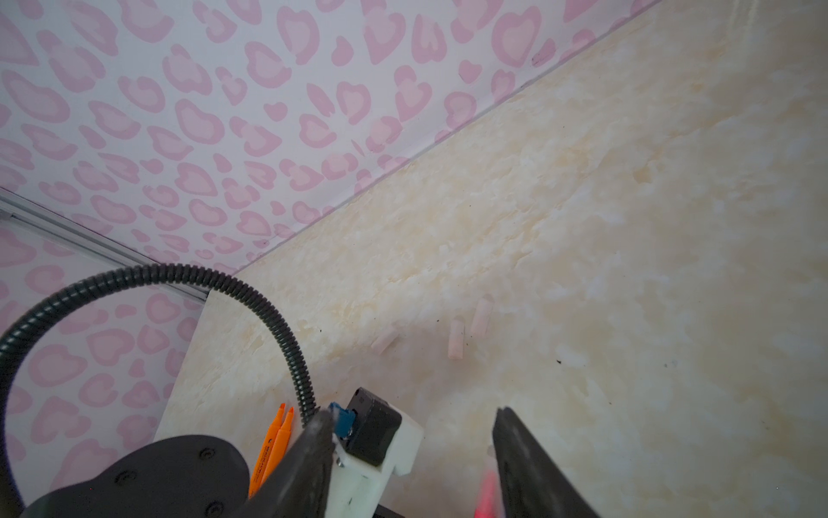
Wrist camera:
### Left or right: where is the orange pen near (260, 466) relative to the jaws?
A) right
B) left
B) left

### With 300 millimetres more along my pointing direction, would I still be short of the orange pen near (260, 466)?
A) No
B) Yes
A) No

